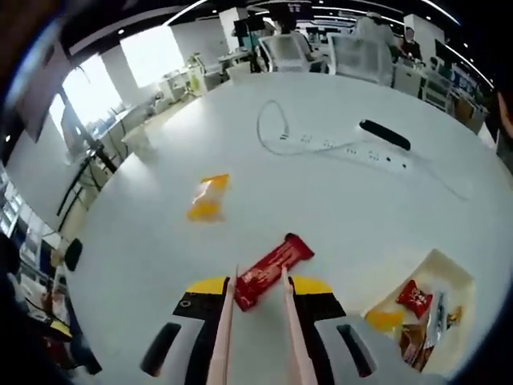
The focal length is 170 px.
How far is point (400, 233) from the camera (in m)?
0.16
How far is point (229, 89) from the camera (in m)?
0.60
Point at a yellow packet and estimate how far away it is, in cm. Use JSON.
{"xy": [205, 208], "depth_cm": 22.0}
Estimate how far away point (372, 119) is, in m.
0.31
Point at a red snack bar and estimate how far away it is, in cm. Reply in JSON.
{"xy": [259, 278], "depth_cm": 15.8}
